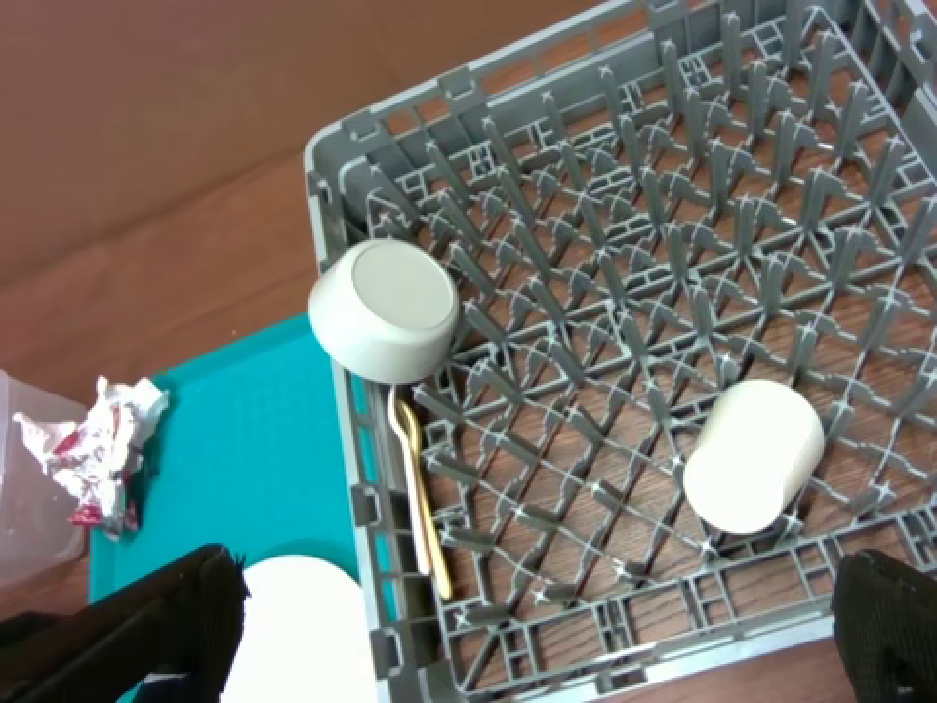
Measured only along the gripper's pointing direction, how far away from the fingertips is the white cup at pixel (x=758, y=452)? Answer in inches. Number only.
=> 8.9
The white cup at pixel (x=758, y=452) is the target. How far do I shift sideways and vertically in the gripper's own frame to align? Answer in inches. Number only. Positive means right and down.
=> +4.8, +5.0
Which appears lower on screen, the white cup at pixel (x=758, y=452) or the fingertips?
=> the fingertips
